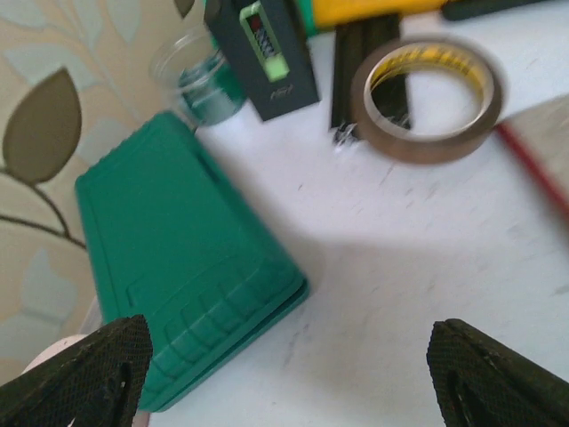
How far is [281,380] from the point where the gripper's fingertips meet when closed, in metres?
0.116

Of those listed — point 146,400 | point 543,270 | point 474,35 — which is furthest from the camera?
point 474,35

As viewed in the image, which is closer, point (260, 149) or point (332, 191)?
point (332, 191)

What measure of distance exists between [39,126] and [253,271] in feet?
0.856

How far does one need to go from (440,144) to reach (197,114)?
227 millimetres

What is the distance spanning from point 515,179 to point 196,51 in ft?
1.049

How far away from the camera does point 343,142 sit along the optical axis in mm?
273

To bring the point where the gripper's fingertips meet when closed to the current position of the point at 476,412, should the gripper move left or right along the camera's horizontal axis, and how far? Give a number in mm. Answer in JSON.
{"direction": "right", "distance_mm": 42}

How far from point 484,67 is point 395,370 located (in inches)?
8.02

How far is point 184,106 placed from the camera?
1.086ft

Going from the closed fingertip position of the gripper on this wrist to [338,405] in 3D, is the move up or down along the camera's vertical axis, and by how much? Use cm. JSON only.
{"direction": "down", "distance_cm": 6.4}

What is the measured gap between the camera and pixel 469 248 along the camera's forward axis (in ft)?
0.642

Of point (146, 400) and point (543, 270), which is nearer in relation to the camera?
point (543, 270)

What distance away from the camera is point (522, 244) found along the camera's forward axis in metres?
0.187

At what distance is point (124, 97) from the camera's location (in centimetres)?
37.7

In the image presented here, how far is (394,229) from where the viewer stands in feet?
0.720

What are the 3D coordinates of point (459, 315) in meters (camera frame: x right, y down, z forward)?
(0.088, 0.051, 0.180)

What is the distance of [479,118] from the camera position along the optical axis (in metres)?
0.214

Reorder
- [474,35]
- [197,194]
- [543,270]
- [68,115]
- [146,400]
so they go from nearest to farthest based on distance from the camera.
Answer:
[543,270]
[146,400]
[197,194]
[474,35]
[68,115]

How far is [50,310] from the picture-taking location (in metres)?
0.325

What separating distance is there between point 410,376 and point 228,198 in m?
0.146

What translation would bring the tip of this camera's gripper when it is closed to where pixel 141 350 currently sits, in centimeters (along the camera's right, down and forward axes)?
(-4.0, 0.2, -0.4)

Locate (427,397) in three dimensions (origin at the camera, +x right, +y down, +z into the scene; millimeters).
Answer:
(67, 87, 167)

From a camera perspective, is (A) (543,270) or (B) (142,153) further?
(B) (142,153)

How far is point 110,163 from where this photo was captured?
0.304 meters

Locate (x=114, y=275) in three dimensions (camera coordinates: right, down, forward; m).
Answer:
(-0.117, 0.038, 0.229)

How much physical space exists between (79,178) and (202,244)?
0.599 feet
